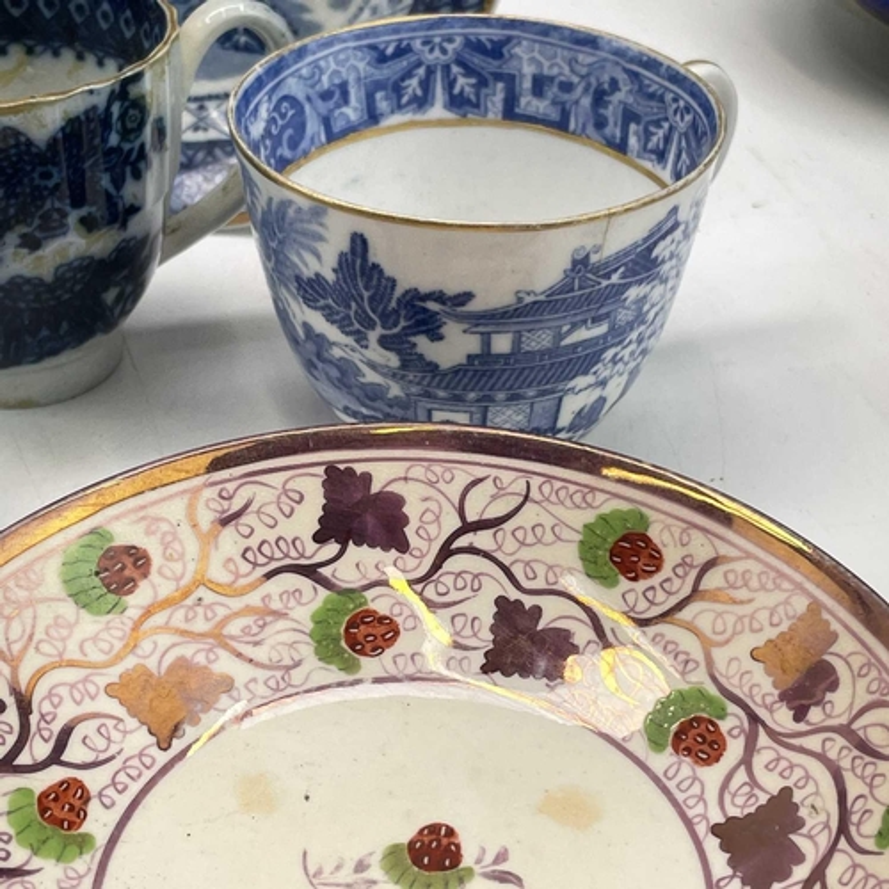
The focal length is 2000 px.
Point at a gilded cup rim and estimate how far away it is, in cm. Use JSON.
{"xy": [477, 226], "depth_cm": 31.9}
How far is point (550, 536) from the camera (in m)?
0.328
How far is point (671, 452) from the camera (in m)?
0.384
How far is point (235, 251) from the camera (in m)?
0.439
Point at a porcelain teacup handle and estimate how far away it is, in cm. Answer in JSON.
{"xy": [724, 98], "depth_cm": 37.2}
